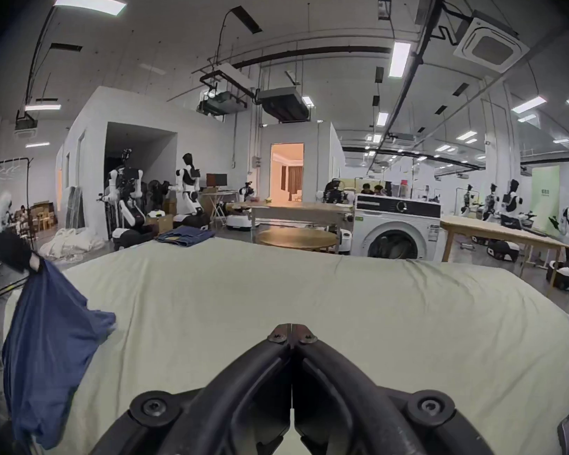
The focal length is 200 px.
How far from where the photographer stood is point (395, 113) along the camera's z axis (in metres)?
5.192

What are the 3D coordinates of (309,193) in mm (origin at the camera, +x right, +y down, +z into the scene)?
(807, -1085, 6283)

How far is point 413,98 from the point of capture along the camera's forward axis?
590.0cm

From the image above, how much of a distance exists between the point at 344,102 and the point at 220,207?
23.134 feet

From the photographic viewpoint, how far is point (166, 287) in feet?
1.649

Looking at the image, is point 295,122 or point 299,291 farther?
point 295,122

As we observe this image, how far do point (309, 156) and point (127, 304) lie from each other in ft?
20.795

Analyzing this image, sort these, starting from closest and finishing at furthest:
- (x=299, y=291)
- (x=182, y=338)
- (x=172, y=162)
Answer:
(x=182, y=338) < (x=299, y=291) < (x=172, y=162)

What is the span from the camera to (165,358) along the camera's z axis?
0.848ft

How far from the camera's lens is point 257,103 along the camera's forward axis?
17.616 feet

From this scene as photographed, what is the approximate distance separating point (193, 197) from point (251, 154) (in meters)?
3.085

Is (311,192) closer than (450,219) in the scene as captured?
No

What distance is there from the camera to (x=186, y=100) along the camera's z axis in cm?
501.6

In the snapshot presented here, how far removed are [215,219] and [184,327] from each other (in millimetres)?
4472

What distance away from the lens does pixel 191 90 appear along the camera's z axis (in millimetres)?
4838

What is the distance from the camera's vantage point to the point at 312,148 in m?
6.022

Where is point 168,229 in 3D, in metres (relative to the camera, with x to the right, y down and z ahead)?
(-1.906, 0.016, 2.916)
